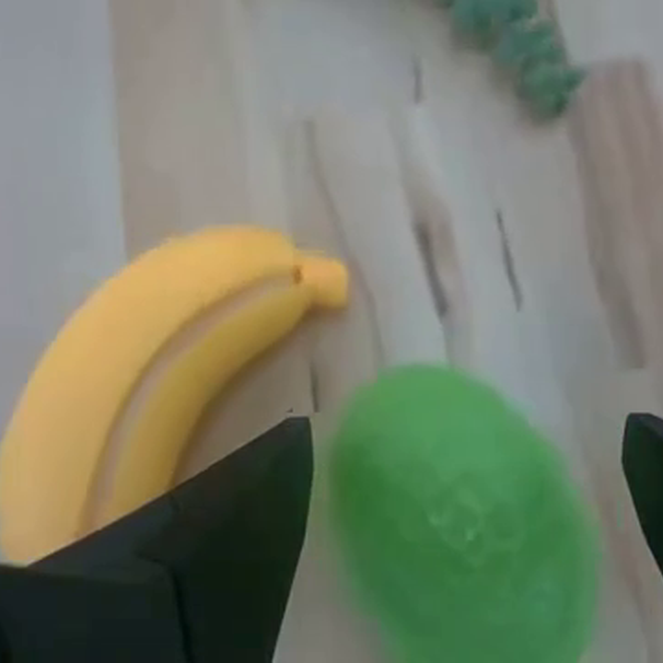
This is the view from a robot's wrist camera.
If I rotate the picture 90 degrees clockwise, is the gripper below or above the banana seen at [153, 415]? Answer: Below
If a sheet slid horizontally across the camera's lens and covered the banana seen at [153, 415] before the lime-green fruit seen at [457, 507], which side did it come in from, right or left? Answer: Left
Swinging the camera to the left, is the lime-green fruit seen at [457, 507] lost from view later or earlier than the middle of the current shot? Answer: Earlier
